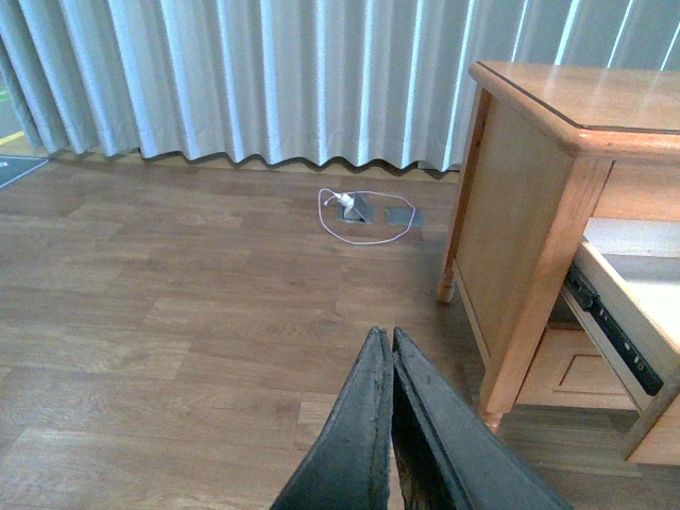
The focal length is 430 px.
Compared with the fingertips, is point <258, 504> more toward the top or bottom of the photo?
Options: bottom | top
bottom
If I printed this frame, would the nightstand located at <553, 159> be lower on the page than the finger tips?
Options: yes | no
no
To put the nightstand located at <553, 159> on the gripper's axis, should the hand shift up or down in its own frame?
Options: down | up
down
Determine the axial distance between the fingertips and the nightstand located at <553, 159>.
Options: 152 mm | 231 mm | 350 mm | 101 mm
350 mm
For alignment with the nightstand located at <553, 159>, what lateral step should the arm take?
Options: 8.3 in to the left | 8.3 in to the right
8.3 in to the right
